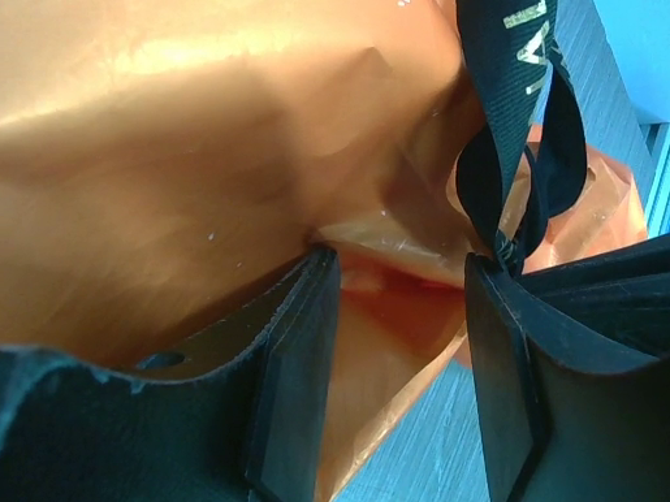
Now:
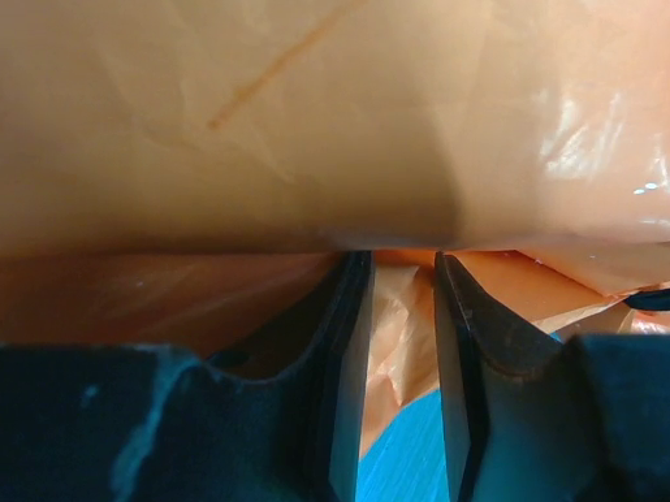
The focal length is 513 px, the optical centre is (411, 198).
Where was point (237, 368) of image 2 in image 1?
on the gripper
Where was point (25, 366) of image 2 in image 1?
on the gripper
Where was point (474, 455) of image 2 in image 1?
on the gripper
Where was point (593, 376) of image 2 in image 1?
on the gripper
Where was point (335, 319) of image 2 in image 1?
on the gripper
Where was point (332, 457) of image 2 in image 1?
on the gripper
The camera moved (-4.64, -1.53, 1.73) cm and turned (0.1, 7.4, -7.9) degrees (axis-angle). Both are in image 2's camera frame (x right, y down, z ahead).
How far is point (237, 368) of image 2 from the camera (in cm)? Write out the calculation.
Same point in image 1: it moves with the camera, so can't triangulate
Depth by eye ≈ 4.0 cm
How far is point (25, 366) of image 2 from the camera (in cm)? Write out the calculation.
Same point in image 1: it moves with the camera, so can't triangulate
Depth by eye ≈ 3.3 cm
